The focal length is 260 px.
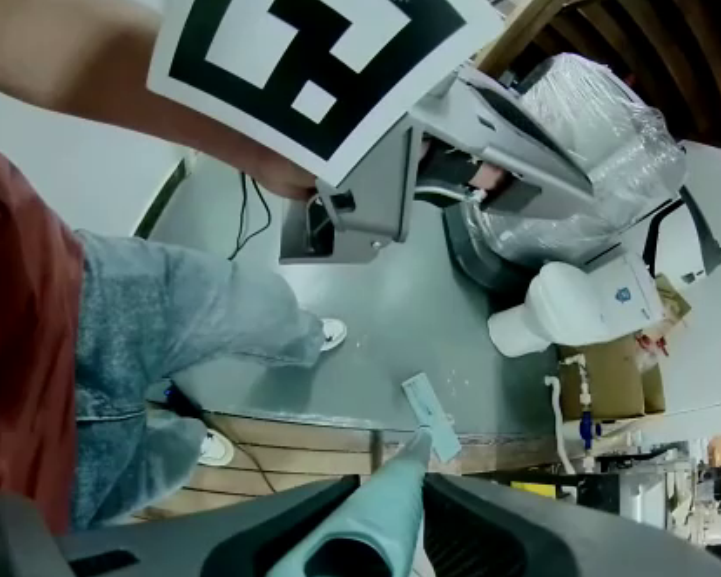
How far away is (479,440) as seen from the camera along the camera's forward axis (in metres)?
1.100

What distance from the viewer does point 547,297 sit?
1.047 meters

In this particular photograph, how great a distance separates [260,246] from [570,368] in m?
2.052

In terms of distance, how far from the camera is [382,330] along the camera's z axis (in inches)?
47.67

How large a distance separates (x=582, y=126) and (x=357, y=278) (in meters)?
1.251

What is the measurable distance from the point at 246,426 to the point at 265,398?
6.22 inches

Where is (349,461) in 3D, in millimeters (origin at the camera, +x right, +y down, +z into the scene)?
(-62, 730, 974)

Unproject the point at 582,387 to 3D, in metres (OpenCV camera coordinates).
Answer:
(1.461, 0.595, 1.298)

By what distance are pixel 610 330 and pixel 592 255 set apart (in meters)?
0.587

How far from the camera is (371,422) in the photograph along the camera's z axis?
3.266 feet

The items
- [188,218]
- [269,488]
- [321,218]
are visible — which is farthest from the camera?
[188,218]

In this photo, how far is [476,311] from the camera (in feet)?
4.879

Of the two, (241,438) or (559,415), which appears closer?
(241,438)

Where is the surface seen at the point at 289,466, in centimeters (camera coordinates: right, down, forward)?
(-30.2, 70.0, 89.8)

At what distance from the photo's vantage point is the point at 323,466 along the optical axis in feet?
3.065

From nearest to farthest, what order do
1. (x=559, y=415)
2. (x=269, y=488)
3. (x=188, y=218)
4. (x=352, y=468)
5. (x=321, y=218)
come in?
(x=321, y=218) < (x=269, y=488) < (x=352, y=468) < (x=188, y=218) < (x=559, y=415)

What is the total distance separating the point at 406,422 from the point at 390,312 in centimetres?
52.4

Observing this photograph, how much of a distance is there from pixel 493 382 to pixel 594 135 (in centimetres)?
131.5

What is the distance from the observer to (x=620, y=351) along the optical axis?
1.170 m

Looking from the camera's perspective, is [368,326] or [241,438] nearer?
[241,438]

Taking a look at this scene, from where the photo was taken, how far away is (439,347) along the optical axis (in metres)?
1.274

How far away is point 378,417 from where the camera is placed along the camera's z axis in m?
1.014
